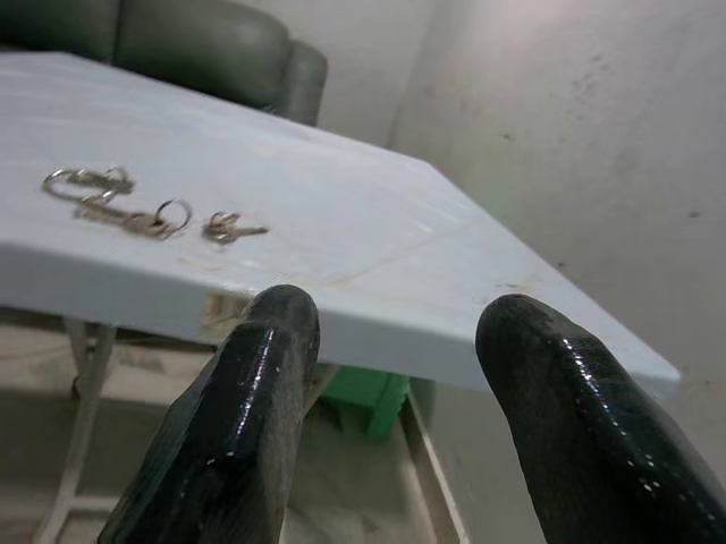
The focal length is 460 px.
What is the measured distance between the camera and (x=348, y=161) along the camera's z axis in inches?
30.71

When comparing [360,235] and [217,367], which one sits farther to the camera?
[360,235]

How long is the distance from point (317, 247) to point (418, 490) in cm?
93.0

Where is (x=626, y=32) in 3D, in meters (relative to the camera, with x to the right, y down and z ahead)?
(0.473, -0.439, 0.850)

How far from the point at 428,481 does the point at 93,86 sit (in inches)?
40.45

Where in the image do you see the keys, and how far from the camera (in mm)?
[146,224], 308 mm

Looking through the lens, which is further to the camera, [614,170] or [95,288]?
[614,170]

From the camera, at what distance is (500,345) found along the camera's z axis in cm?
9.5

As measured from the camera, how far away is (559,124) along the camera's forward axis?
94.9 centimetres

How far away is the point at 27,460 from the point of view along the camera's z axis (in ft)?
2.844

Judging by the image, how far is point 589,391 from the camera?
0.066 m

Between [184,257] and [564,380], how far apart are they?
0.880ft

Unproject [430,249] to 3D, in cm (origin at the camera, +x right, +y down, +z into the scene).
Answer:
(6.3, -2.1, 48.2)

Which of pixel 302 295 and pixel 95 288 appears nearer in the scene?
pixel 302 295

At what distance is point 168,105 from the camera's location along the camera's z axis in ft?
2.398

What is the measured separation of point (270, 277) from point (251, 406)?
25.2 cm

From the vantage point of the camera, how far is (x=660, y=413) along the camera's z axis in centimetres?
6.4

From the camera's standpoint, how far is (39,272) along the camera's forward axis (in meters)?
0.250
